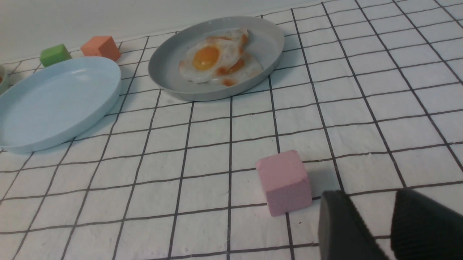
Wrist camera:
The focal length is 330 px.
the pink cube at (x=283, y=177) to the plate at (x=264, y=46) dist: 254mm.
depth order the plate at (x=264, y=46) vs the pink cube at (x=283, y=177) - farther: The plate.
width (the pink cube at (x=283, y=177)): 35mm.
